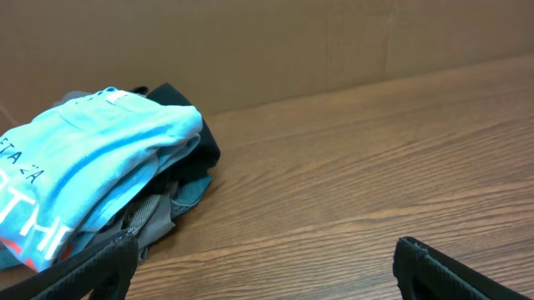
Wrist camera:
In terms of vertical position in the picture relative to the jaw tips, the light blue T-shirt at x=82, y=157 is further up.
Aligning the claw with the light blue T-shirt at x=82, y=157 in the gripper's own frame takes 17.0 cm to the left and 4.3 cm down.
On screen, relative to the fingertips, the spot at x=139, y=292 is lower.
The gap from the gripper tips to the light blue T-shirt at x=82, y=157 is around 23.0 cm.
